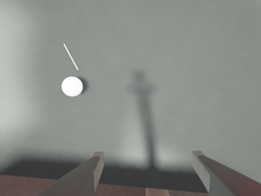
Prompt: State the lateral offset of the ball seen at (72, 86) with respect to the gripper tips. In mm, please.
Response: Close to 181 millimeters to the left.

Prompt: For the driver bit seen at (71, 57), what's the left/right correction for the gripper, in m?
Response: Estimate: 0.201 meters to the left.

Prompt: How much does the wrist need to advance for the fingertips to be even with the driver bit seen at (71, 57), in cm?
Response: Approximately 34.8 centimeters.

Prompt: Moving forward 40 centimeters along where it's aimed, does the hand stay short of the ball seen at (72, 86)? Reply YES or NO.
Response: NO

